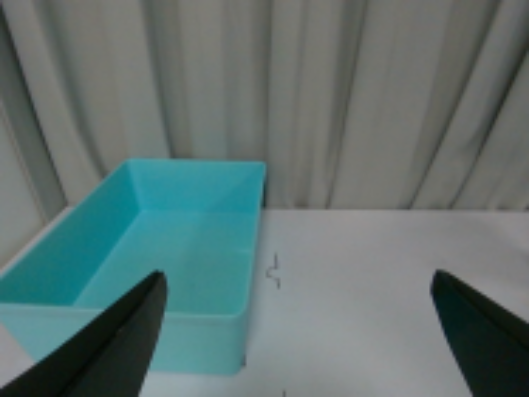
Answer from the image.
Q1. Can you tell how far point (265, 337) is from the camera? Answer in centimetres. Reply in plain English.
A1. Around 38cm.

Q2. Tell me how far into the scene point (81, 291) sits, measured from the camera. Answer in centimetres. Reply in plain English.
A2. Maybe 43cm.

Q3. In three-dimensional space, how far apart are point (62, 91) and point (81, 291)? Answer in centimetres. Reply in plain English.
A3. Around 30cm, point to point.

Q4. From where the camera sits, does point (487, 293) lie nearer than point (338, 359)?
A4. nope

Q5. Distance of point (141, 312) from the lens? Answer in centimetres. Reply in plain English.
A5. I'd estimate 8cm.

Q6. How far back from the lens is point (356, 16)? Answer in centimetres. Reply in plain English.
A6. I'd estimate 45cm.

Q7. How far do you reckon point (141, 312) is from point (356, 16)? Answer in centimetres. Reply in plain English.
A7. Estimated: 49cm.

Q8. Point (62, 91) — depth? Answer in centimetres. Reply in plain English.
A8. 50cm, roughly.

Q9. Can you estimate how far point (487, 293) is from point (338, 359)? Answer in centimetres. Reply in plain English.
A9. Close to 25cm.

